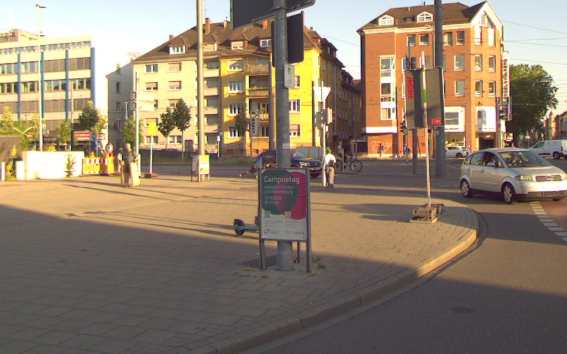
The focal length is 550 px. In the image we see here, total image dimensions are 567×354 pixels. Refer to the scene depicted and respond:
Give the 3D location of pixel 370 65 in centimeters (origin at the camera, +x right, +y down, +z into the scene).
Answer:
(1171, -1446, 7314)

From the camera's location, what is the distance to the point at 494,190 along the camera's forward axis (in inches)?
640

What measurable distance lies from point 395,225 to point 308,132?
65580 millimetres

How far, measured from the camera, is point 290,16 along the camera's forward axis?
697cm

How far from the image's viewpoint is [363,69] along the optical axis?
244ft

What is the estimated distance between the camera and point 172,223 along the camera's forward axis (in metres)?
11.4

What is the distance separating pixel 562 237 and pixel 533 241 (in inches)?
26.9

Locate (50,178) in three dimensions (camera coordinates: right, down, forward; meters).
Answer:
(-11.12, 0.06, 25.98)

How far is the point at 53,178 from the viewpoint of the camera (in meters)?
26.1

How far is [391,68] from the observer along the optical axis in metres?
72.4

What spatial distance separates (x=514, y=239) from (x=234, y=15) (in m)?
5.79

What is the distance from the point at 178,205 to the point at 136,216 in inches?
101

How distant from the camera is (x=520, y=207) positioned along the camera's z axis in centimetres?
1387

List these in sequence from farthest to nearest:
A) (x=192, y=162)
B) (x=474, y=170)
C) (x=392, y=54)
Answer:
(x=392, y=54)
(x=192, y=162)
(x=474, y=170)

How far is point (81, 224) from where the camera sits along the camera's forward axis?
11564 mm

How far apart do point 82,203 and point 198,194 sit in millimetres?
4598

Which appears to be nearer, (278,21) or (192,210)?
(278,21)

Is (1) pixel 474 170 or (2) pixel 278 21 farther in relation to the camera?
(1) pixel 474 170

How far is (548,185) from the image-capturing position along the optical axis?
48.7 feet

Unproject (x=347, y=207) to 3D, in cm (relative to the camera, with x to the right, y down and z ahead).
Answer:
(158, 73, 1370)

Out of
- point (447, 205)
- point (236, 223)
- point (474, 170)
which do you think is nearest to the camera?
point (236, 223)

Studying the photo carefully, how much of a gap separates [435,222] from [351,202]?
174 inches
